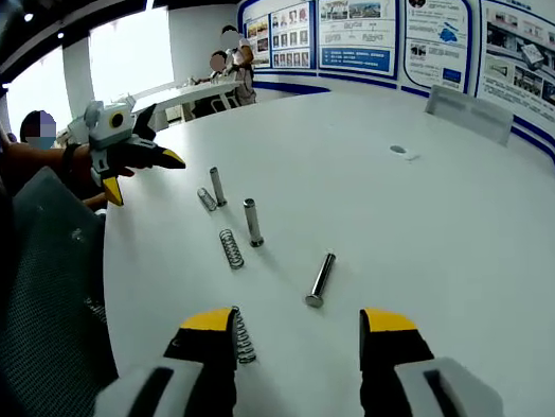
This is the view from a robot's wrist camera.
Camera-to-pixel 335,297 range? I need it in inches. 7.5 in.
Which is closer to the camera if you compare pixel 273,62 and pixel 361,50? Pixel 361,50.
Pixel 250,113 is how far from the camera? I need it in inches. 30.1 in.
the camera and pixel 164,123 less than 60 in apart? (Y/N) N.
Give me the depth of pixel 198,173. I need it in inches. 16.3 in.
Find the distance between pixel 431,292 and the camera. I need it in inches. 6.9 in.
